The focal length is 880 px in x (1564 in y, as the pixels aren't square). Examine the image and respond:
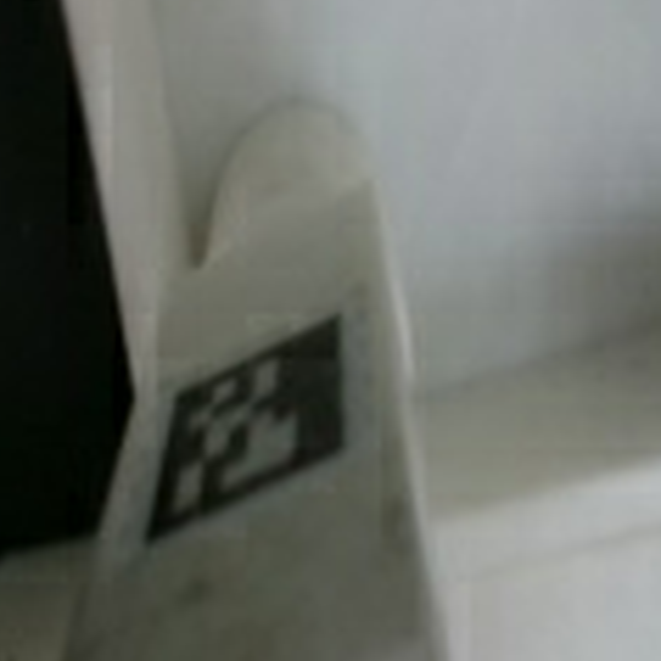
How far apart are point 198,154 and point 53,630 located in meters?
0.05

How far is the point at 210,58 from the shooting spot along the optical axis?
15.1cm

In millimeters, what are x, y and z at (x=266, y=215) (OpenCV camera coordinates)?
(-10, -10, 132)

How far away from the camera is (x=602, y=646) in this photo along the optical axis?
0.15 metres

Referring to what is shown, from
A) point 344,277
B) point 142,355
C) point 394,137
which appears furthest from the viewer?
point 394,137

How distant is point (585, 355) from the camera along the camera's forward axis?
162mm

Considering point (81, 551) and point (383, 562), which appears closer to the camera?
point (383, 562)

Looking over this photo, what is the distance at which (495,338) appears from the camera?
162mm

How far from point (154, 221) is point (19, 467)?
0.171ft

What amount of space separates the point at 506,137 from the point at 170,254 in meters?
0.06

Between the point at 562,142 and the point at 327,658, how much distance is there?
9.8 cm

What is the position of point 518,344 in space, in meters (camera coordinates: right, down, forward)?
(0.035, 0.001, 0.163)

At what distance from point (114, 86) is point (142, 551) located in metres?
0.05

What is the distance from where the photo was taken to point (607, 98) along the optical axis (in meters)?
0.15

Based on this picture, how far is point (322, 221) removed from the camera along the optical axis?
12.5 centimetres

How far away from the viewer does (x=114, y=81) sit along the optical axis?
126mm

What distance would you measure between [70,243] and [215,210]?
28 millimetres

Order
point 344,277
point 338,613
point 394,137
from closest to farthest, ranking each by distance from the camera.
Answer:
point 338,613 → point 344,277 → point 394,137

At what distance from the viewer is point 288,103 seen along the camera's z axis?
0.499 feet

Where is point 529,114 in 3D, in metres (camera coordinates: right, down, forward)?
(0.035, -0.021, 0.153)

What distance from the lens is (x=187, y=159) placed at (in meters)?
0.15

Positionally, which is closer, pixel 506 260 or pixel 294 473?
pixel 294 473

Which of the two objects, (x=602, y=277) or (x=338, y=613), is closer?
(x=338, y=613)
